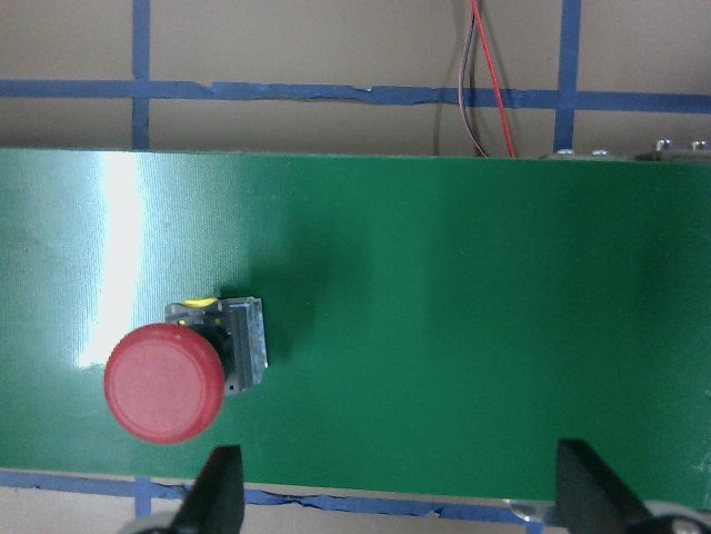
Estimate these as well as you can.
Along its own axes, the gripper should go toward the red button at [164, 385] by 3 in to the left and 1 in up.
